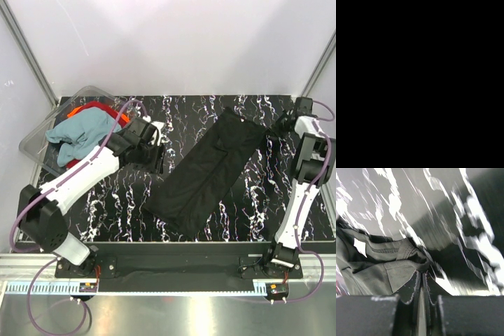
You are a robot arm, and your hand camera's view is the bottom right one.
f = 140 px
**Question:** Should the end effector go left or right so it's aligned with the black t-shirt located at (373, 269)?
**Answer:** left

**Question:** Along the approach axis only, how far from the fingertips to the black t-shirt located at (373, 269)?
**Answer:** approx. 2.5 cm

